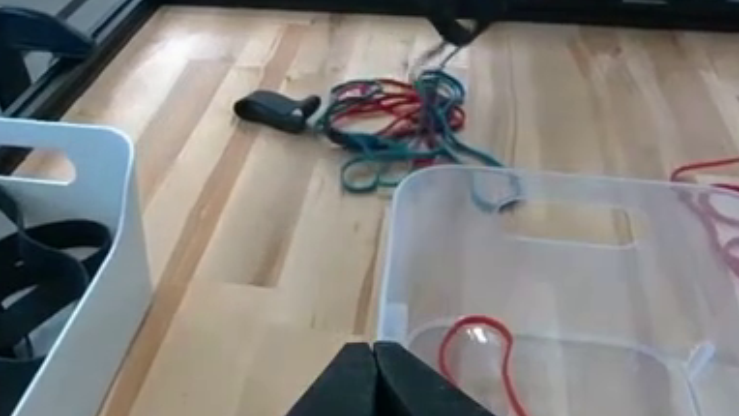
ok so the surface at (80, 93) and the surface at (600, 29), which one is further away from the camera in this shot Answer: Between the surface at (80, 93) and the surface at (600, 29), the object deeper in the scene is the surface at (600, 29).
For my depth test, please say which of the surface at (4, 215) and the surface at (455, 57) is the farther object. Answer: Given the surface at (4, 215) and the surface at (455, 57), the farther one from the lens is the surface at (455, 57).
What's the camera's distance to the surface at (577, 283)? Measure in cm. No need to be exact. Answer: From the lens, the surface at (577, 283) is about 31 cm away.
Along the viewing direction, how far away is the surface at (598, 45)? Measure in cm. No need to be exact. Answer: The camera sees the surface at (598, 45) at a depth of 52 cm.
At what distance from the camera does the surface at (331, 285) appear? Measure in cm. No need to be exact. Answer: In camera coordinates, the surface at (331, 285) has a depth of 31 cm.
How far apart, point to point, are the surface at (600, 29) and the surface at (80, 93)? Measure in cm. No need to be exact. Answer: The distance separating the surface at (600, 29) and the surface at (80, 93) is roughly 41 cm.
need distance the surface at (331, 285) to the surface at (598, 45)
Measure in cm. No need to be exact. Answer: As the crow flies, the surface at (331, 285) to the surface at (598, 45) is 33 cm.
